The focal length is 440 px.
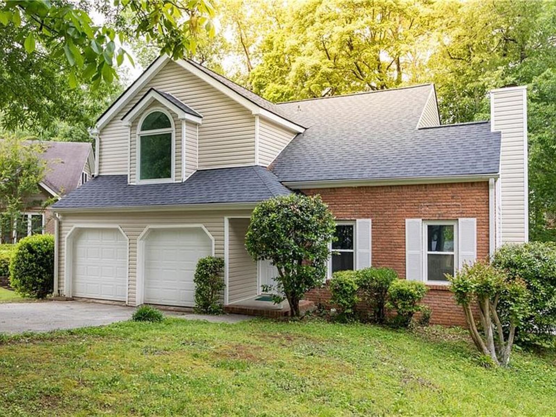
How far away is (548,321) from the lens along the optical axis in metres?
8.48

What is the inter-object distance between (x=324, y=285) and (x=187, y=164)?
516cm

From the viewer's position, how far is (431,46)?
74.4 feet

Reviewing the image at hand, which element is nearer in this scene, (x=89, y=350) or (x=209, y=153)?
(x=89, y=350)

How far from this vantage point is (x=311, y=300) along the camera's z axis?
1173 centimetres

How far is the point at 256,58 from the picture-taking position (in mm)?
31094

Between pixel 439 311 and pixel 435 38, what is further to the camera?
pixel 435 38

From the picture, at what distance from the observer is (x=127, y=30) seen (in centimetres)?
971

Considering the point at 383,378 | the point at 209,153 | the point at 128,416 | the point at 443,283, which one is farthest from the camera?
the point at 209,153

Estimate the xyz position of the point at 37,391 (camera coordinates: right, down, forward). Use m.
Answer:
(-2.68, 2.03, 4.90)

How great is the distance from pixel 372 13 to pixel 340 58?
3.06 meters

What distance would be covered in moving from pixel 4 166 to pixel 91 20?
2253cm

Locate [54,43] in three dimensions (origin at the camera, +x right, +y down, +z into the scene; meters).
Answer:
(-3.28, -2.43, 6.47)

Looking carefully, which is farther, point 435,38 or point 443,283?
point 435,38

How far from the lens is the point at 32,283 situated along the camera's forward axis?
45.7ft

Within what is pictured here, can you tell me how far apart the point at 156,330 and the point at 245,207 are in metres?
3.73

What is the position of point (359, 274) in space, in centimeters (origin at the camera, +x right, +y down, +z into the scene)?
(194, 156, 1042)

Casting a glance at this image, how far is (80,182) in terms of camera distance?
2752 centimetres

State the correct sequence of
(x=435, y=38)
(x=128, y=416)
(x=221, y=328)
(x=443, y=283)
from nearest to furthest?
1. (x=128, y=416)
2. (x=221, y=328)
3. (x=443, y=283)
4. (x=435, y=38)

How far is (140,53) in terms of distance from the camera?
3022 cm

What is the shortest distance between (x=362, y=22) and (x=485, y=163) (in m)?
16.6

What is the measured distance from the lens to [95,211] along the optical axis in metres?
12.9

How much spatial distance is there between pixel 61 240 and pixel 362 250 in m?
9.16
